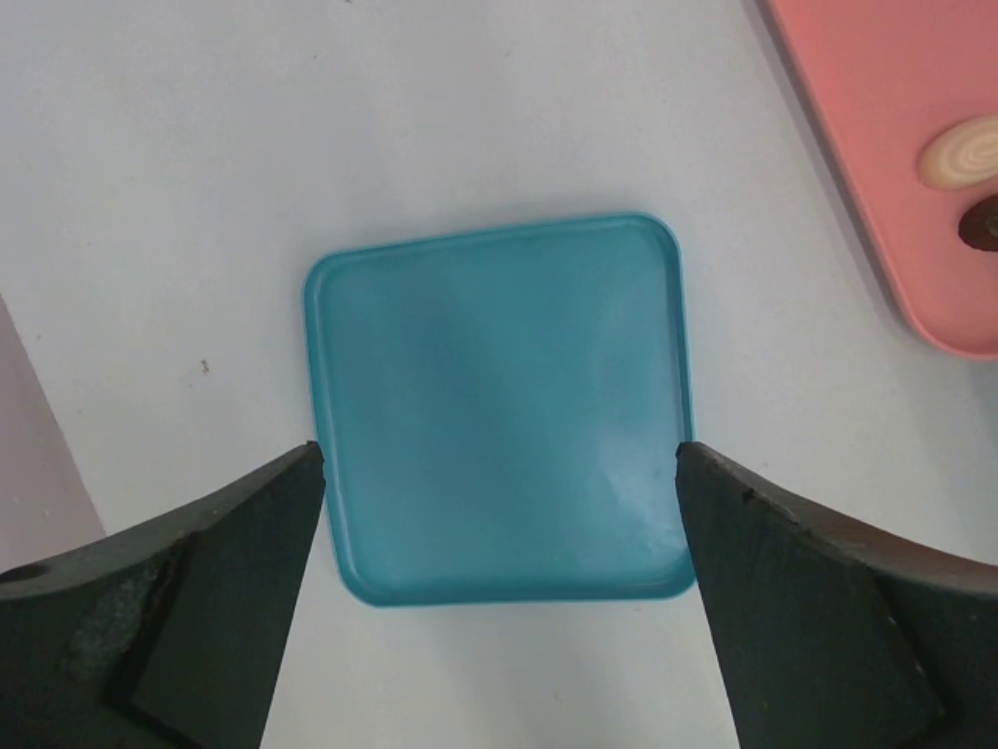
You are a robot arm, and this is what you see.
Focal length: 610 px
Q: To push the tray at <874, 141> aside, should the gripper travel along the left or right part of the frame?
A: Right.
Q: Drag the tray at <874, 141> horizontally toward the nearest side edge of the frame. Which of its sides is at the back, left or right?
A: Left.
